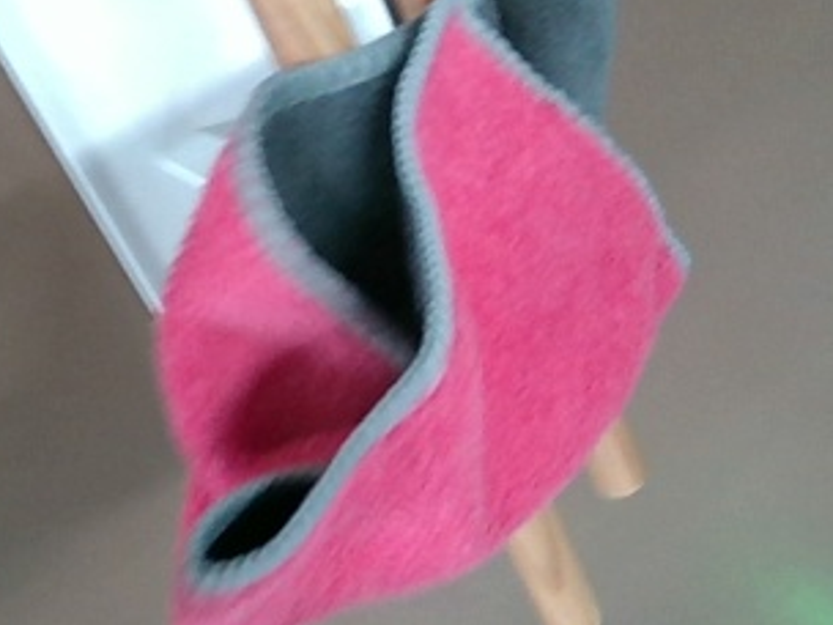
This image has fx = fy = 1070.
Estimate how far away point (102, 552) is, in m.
0.338
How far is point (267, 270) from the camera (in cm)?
15.4
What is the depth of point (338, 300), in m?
0.156
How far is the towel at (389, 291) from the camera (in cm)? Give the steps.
Real size ≈ 8.4 cm
Endpoints: (331, 58), (460, 574)
Apparent size = sqrt((460 - 331)^2 + (574 - 58)^2) = 532 px
Depth = focal length * real size / apparent size = 1070 * 8.4 / 532 = 16.9 cm
